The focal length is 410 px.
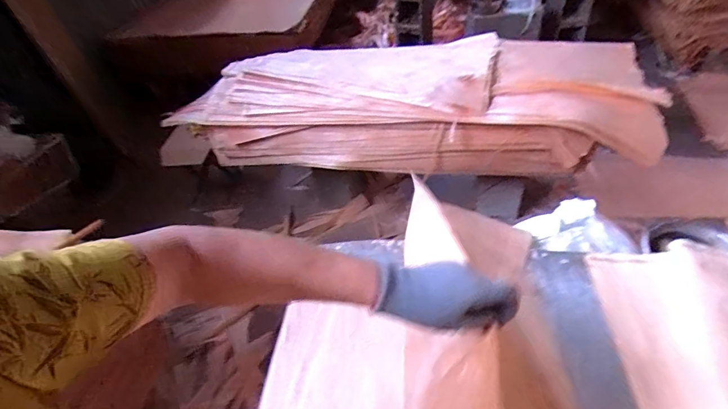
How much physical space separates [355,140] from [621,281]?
3.296 ft

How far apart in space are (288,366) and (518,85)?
118.3 cm

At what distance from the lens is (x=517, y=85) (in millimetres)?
1376

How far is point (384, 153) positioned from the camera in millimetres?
1505

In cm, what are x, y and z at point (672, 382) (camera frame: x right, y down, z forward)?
(41.7, 24.2, 55.0)

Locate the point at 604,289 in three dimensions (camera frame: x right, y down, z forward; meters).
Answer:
(0.397, 0.140, 0.671)

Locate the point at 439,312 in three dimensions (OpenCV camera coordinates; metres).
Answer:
(0.076, 0.108, 0.406)

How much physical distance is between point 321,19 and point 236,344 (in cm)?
203.7

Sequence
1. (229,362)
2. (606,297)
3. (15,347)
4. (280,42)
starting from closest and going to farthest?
(15,347) < (606,297) < (229,362) < (280,42)

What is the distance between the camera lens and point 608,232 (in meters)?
0.801

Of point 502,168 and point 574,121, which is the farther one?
point 502,168

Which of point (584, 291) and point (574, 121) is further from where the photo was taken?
point (574, 121)

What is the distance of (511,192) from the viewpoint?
181.2 cm

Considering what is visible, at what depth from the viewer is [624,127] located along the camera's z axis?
1278mm

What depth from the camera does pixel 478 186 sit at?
1.788 m

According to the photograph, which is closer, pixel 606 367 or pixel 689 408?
pixel 689 408

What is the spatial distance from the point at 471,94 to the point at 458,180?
0.492 m

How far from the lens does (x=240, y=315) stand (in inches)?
62.07

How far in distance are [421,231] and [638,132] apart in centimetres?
94.9

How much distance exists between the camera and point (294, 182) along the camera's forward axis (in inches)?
85.28

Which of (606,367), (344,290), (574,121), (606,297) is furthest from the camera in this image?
(574,121)

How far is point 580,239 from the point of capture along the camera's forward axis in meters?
0.781

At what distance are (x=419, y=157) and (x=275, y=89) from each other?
0.594m
